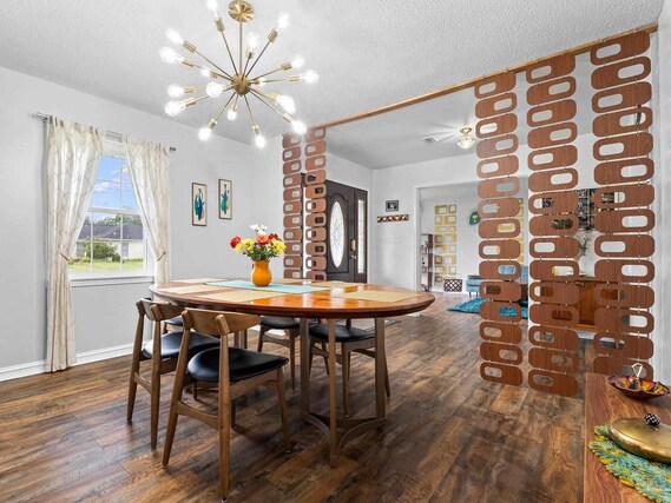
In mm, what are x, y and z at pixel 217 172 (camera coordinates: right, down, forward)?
(-1509, -1006, 4439)

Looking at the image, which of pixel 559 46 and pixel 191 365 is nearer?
pixel 191 365

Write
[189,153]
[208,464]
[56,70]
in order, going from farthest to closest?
[189,153] → [56,70] → [208,464]

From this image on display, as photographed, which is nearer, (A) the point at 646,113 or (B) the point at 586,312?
(A) the point at 646,113

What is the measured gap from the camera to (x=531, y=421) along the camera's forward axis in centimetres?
225

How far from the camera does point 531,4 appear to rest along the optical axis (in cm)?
225

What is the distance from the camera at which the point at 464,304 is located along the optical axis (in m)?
6.95

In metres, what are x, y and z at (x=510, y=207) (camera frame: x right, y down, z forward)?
(1.40, -0.35, 2.91)

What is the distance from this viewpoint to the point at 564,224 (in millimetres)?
2776

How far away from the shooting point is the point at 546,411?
240cm

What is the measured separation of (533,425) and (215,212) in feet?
12.6

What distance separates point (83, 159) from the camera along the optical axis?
3.18 m

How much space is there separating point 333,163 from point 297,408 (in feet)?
13.8

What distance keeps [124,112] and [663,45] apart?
4.41m

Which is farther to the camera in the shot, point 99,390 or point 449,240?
point 449,240

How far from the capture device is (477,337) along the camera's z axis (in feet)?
14.5

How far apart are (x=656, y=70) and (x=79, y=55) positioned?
4.21 meters

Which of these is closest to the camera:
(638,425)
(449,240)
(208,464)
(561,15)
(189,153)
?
(638,425)

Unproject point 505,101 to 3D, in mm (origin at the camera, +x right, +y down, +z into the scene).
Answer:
(1430, -1266, 3052)

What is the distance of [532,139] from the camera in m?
2.78

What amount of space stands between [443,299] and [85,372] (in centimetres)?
682

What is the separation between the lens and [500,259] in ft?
9.99

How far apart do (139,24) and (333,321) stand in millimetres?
2338
